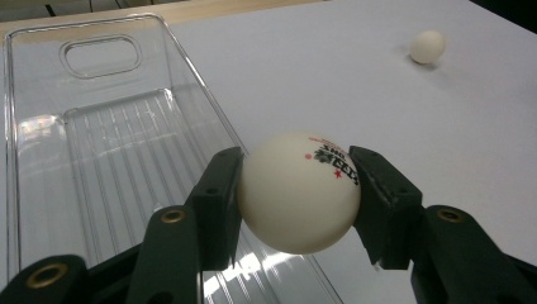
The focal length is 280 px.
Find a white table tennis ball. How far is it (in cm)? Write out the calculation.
Location: (427, 46)
Edges: (416, 36), (438, 57)
Span in pixels = √((438 - 416)² + (57 - 36)²) = 30 px
True span ≈ 3.8 cm
Depth = focal length · true span / span in pixels = 280 · 3.8 / 30 = 35.5 cm
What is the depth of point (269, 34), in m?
0.357
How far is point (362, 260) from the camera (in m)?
0.188
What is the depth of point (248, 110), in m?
0.265
